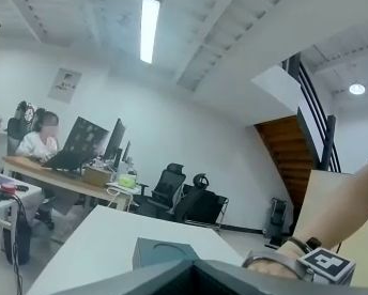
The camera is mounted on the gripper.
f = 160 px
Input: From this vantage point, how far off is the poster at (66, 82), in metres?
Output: 3.130
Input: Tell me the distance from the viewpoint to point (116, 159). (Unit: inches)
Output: 74.7
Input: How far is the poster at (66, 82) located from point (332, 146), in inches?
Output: 265.2
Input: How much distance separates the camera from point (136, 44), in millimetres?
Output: 3328
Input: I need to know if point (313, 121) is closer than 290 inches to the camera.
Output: Yes.
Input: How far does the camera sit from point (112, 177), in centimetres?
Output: 159.9
